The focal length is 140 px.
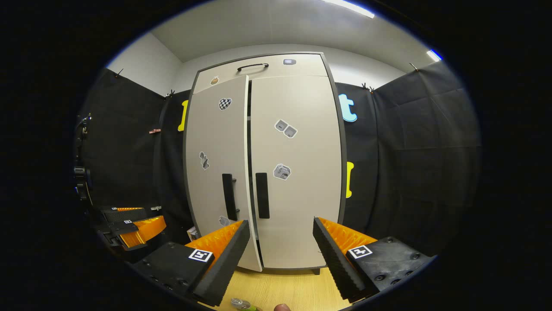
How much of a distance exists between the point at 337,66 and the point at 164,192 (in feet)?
6.895

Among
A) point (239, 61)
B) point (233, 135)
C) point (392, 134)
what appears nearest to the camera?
point (233, 135)

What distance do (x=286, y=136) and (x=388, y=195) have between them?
1028mm

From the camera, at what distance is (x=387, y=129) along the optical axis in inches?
32.67

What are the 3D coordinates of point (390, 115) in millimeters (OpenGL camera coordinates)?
(900, 386, -778)

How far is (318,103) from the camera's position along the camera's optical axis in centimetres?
36.0

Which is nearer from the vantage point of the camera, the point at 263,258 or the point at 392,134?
the point at 263,258

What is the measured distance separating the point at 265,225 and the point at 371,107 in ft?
4.216

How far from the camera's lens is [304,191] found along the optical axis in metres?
0.359

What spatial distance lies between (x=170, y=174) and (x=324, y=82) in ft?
3.881

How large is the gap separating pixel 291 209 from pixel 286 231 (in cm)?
8.6

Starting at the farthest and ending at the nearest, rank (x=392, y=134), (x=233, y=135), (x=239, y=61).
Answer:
(x=392, y=134)
(x=239, y=61)
(x=233, y=135)

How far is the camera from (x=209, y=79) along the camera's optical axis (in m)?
0.407

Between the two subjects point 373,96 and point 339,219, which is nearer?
point 339,219

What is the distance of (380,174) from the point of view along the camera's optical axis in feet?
2.961

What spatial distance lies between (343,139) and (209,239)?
388mm

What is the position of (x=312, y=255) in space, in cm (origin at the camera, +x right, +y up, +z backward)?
(12.5, -38.1, -36.0)

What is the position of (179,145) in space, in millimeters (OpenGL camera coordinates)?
(-745, 113, -863)

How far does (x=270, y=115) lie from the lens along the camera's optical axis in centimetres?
36.6

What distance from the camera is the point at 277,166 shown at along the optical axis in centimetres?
36.3

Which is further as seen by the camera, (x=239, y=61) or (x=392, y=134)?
(x=392, y=134)

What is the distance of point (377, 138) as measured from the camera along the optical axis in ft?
3.073

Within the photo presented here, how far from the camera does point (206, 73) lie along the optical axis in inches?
16.15
